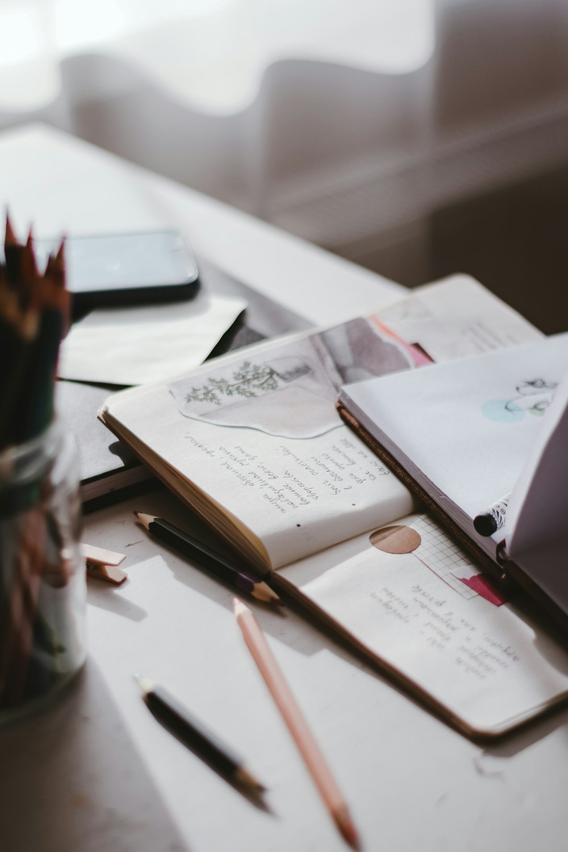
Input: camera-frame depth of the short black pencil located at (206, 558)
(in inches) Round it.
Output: 24
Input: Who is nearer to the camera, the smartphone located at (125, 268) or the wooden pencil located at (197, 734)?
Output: wooden pencil
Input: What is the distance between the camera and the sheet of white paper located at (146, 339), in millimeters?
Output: 777
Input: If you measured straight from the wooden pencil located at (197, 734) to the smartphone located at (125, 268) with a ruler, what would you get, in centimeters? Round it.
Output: 38
